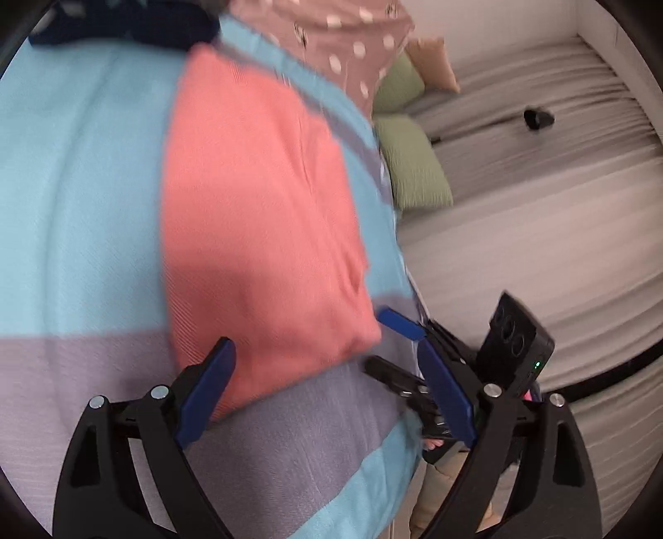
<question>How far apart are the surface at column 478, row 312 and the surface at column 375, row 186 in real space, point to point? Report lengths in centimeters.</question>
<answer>Around 94.1 centimeters.</answer>
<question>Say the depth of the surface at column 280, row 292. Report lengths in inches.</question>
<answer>Looks like 6.3 inches.</answer>
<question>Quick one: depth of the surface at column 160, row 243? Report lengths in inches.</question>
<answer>4.3 inches or so.</answer>
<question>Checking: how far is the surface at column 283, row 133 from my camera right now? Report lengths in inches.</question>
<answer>7.6 inches from the camera.</answer>
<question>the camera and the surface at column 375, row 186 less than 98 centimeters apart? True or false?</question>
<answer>True.</answer>
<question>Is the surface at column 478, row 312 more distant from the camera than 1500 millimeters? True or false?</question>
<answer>False.</answer>
